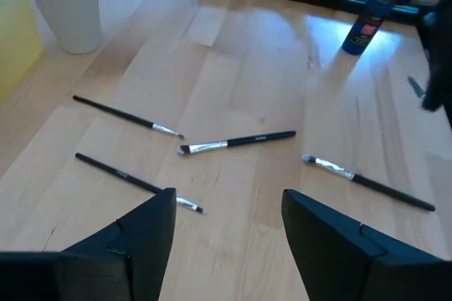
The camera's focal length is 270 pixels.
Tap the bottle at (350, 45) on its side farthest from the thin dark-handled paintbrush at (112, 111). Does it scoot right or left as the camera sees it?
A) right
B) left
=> B) left
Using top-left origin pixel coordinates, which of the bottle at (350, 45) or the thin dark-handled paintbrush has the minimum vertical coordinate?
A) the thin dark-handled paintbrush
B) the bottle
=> B) the bottle
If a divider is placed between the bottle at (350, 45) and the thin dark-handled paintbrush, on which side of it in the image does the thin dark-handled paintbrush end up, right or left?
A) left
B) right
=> A) left
